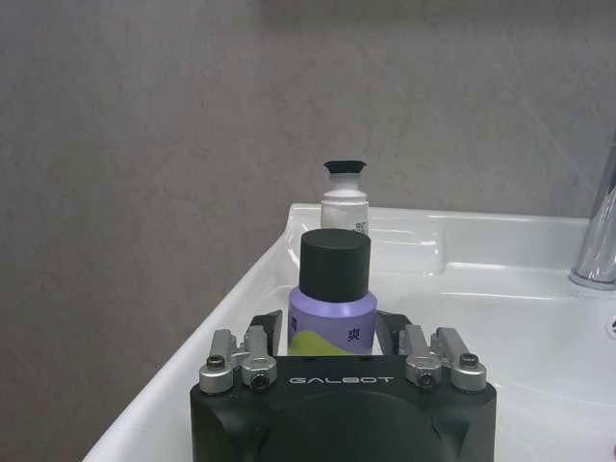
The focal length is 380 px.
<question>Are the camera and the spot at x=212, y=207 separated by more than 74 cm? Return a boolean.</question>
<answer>False</answer>
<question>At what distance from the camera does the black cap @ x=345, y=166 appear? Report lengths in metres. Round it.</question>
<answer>0.32 m.</answer>
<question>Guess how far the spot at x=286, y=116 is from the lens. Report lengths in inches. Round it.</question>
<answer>21 in.</answer>
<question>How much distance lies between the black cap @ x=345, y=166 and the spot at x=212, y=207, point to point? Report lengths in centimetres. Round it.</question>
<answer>31 cm.</answer>
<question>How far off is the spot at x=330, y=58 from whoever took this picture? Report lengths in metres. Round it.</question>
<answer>0.50 m.</answer>
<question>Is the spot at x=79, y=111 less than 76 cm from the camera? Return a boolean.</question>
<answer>True</answer>
